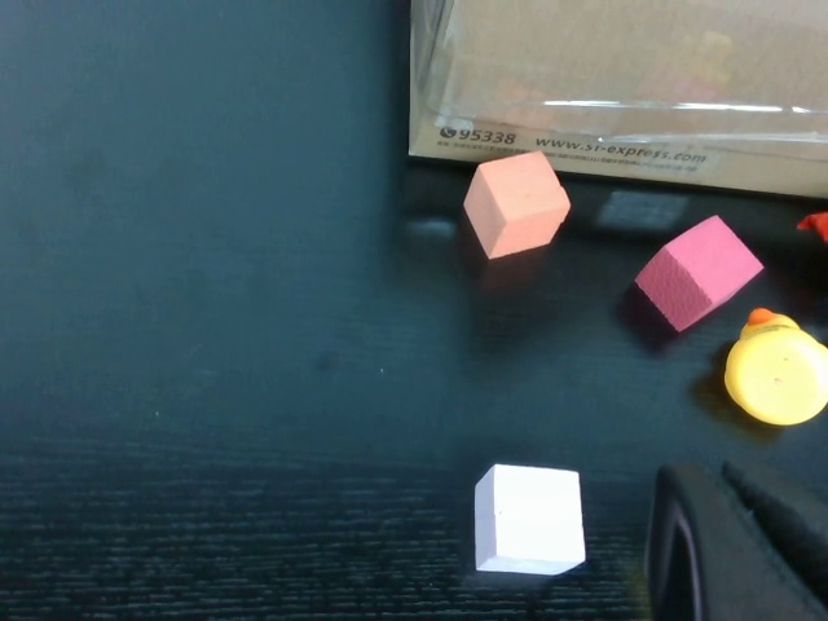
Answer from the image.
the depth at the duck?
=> 35.9 centimetres
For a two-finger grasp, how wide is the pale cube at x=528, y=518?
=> 4.5 centimetres
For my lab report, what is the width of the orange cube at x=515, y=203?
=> 5.2 centimetres
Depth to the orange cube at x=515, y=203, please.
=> 37.5 centimetres
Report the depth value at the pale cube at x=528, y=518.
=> 30.5 centimetres
